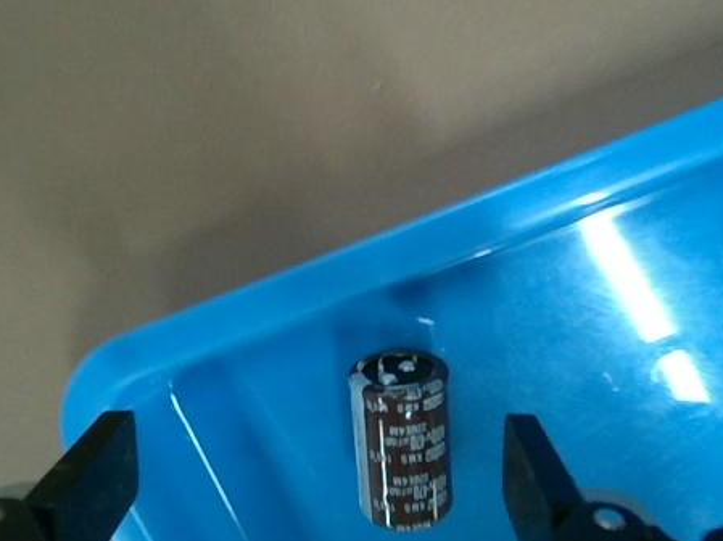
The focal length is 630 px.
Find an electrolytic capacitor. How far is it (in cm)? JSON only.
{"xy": [401, 440], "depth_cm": 17.9}
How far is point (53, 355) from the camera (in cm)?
21.8
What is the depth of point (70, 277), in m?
0.211
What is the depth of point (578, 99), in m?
0.184
